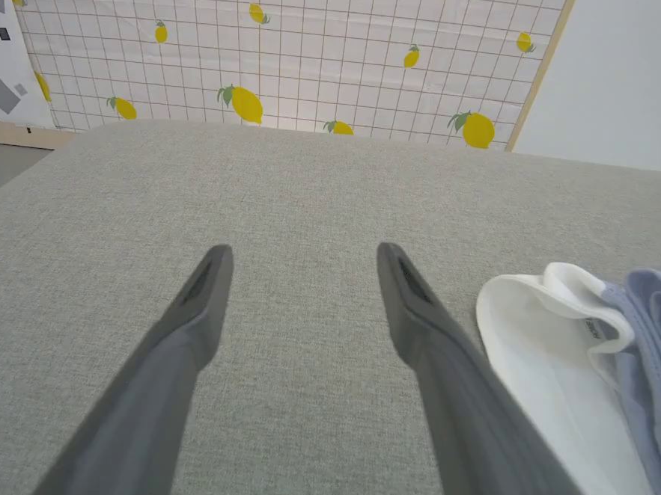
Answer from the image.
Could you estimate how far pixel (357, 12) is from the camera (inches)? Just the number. 30.9
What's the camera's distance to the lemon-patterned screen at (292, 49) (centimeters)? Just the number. 83.6
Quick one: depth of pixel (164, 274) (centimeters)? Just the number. 23.3
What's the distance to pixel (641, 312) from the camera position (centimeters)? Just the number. 20.0
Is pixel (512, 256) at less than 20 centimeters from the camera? nope
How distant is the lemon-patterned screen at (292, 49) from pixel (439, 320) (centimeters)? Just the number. 90.5
